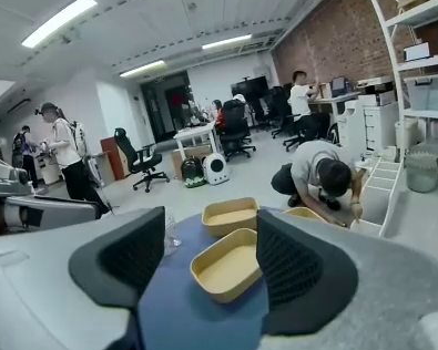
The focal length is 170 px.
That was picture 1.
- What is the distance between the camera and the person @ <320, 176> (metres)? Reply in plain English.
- Close to 0.88 meters.
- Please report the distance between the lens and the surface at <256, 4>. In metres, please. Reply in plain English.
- About 2.14 meters.
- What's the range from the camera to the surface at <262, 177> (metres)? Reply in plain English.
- 2.16 meters from the camera.
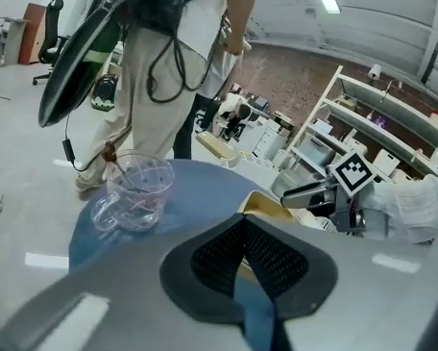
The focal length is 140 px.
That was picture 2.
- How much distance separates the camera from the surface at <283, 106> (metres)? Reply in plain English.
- About 2.59 meters from the camera.
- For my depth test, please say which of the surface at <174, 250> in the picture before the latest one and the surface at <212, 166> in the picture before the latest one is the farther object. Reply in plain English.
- The farther one is the surface at <212, 166> in the picture before the latest one.
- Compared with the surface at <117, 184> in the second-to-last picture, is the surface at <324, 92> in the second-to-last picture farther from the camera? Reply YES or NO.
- NO
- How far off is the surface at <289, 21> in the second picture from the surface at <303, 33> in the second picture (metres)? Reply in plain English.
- Estimated: 0.42 meters.
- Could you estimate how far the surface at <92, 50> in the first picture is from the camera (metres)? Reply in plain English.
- The surface at <92, 50> in the first picture sits about 2.16 meters away.
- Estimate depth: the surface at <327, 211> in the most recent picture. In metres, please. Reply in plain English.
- Maybe 0.25 meters.
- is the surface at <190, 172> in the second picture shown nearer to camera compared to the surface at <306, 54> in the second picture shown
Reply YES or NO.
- YES
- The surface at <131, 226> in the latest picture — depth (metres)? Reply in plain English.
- Roughly 0.20 meters from the viewpoint.
